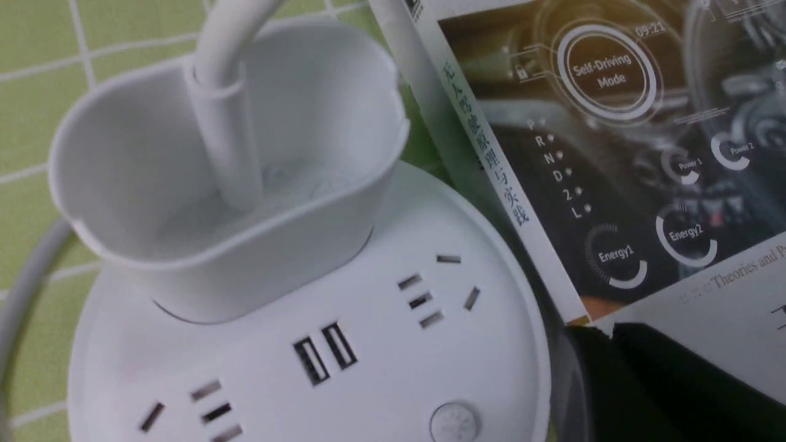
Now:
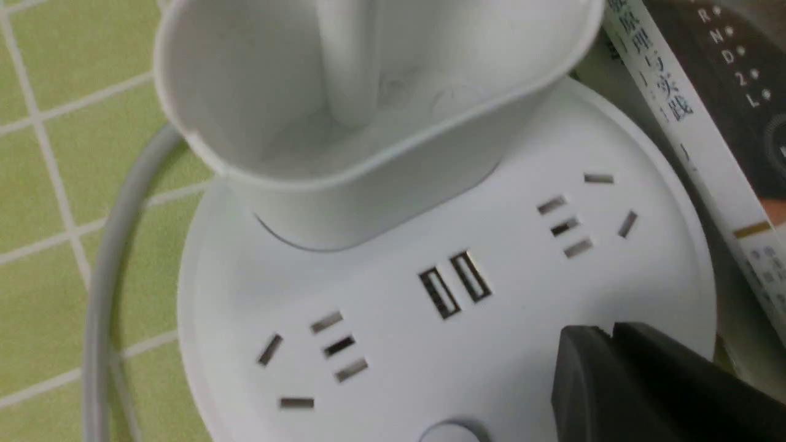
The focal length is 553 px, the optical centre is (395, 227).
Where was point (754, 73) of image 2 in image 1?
[578, 191]
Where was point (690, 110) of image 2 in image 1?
[527, 218]
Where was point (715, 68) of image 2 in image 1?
[546, 184]
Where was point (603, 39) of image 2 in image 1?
[472, 152]
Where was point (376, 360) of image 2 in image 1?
[251, 426]
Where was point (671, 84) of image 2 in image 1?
[513, 195]
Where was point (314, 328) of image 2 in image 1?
[194, 396]
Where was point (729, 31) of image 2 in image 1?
[560, 155]
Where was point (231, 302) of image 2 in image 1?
[117, 369]
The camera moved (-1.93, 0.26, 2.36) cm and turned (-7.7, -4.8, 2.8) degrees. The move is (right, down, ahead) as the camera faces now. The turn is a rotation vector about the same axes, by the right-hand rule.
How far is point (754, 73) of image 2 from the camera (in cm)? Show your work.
Same point in image 1: (578, 191)
Lens distortion: small
With the camera's turn undone = (578, 191) rotated by (7.7, 4.8, -2.8) degrees = (631, 102)
Shift in x = 631 - 754 = -123 px
Pixels from centre = 631 - 395 = 236 px
Depth = (focal length × move right - pixels from centre × move ahead) / shift = (553 × (-1.93) - 236 × 2.36) / (-123) = (-1067.29 - 556.96) / (-123) = -1624.25 / (-123) = 13.2 cm
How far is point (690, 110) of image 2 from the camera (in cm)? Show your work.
Same point in image 1: (527, 218)
Lens distortion: small
With the camera's turn undone = (527, 218) rotated by (7.7, 4.8, -2.8) degrees = (577, 134)
Shift in x = 577 - 690 = -113 px
Pixels from centre = 577 - 395 = 182 px
Depth = (focal length × move right - pixels from centre × move ahead) / shift = (553 × (-1.93) - 182 × 2.36) / (-113) = (-1067.29 - 429.52) / (-113) = -1496.81 / (-113) = 13.2 cm
